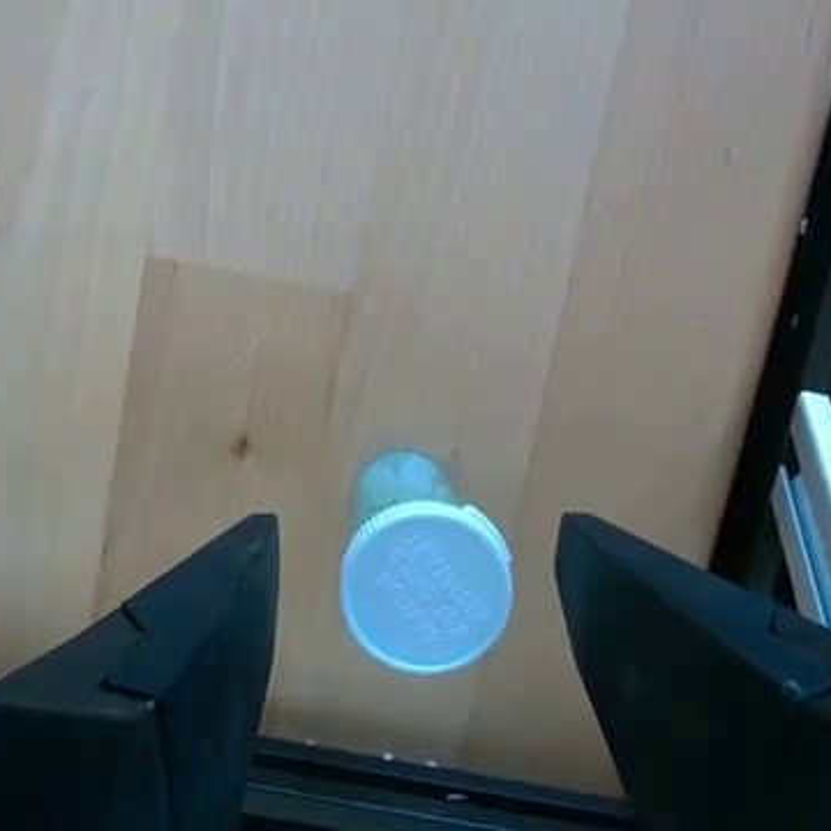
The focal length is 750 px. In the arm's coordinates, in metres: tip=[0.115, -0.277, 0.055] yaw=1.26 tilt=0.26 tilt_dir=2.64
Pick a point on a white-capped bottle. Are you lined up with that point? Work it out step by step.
White-capped bottle: pixel (425, 585)
Spot straight below the gripper: (407, 538)
Offset right in the picture: about 0.003 m
Offset up in the picture: about -0.007 m
Picture right, in the arm's axes = (cos(yaw), sin(yaw)) = (cos(1.26), sin(1.26)) = (0.306, 0.952)
Picture up, in the arm's axes = (-sin(yaw), cos(yaw)) = (-0.952, 0.306)
Move = offset right * picture right + offset up * picture up = 0.003 * (0.306, 0.952) + (-0.007) * (-0.952, 0.306) = (0.008, 0.001) m
Goal = tip + move = (0.115, -0.277) + (0.008, 0.001) = (0.123, -0.276) m
Distance to move = sqrt(0.008^2 + 0.001^2) = 0.008 m
Lined up (within 0.02 m)? 0.008 < 0.02, so yes
